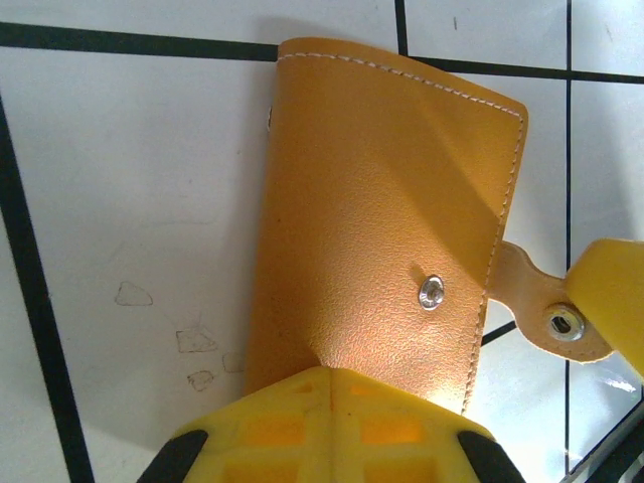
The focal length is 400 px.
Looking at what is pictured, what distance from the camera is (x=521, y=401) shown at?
176 millimetres

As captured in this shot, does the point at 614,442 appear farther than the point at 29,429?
Yes

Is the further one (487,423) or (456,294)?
(487,423)

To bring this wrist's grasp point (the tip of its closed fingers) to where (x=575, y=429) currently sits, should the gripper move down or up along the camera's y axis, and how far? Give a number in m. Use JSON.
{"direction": "down", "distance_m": 0.064}

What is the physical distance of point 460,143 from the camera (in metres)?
0.098

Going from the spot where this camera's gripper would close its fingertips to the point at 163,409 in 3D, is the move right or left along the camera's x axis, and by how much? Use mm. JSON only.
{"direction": "left", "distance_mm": 37}

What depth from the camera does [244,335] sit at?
0.098 m

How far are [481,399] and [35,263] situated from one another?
15.6 cm

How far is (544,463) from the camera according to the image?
193 mm

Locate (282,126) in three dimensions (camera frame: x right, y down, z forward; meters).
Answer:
(-0.008, -0.025, 0.084)

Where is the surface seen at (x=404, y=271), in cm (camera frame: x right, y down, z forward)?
(2.0, 0.7, 9.7)

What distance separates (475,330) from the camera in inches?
4.54

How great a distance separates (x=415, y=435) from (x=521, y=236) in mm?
121

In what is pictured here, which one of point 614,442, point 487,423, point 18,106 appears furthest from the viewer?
point 614,442

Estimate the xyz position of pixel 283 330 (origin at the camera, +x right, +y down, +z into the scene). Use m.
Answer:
(-0.008, 0.019, 0.088)

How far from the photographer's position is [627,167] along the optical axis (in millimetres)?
214

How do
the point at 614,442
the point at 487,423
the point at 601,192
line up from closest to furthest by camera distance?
the point at 487,423
the point at 601,192
the point at 614,442

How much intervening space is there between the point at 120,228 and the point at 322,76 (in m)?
0.052

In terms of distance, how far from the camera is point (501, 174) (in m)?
0.107

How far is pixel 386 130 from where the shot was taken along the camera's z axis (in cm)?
8.8

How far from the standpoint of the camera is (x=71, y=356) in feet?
0.255

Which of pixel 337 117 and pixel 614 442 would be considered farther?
pixel 614 442

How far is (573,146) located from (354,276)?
0.484 ft

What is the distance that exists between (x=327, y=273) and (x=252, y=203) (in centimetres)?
2.5

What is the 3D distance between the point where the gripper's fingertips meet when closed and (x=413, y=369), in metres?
0.026

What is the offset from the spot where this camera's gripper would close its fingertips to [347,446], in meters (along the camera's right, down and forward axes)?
(0.003, -0.004, -0.034)

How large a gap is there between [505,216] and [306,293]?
63mm
